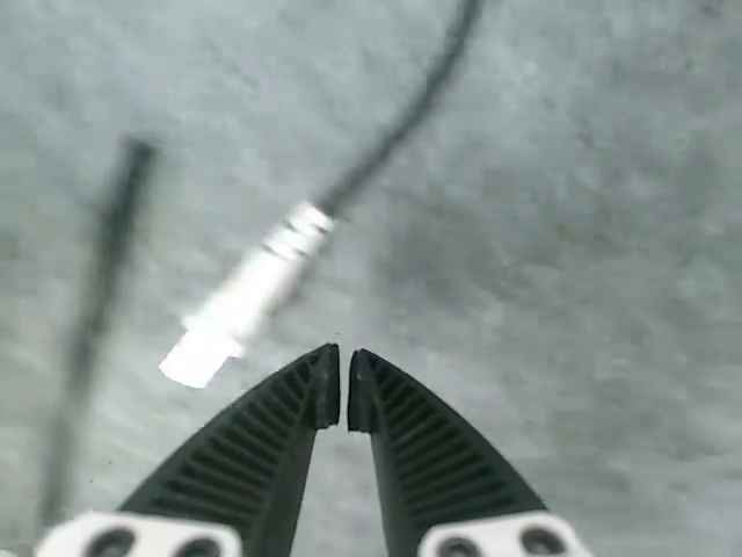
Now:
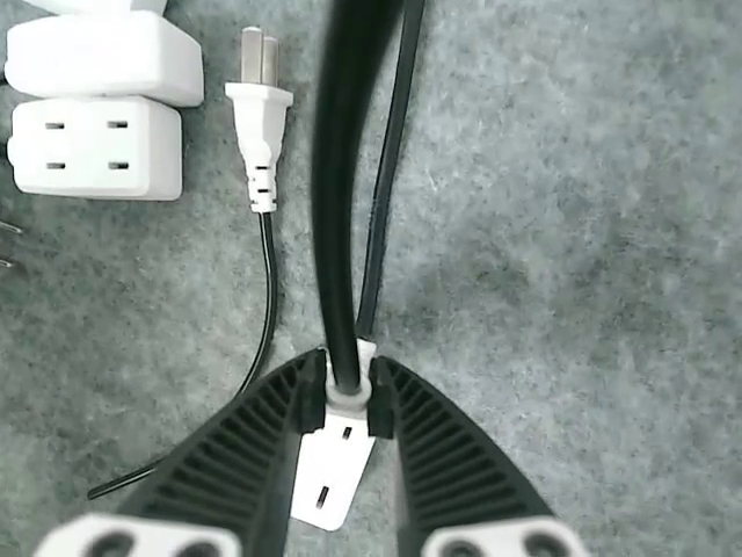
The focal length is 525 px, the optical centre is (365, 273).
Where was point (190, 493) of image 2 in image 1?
on the gripper
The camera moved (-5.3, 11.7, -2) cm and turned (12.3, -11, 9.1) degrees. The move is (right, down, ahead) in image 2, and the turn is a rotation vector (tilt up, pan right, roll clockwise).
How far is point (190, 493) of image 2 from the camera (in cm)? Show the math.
Same point in image 1: it moves with the camera, so can't triangulate
Estimated depth ≈ 8.3 cm
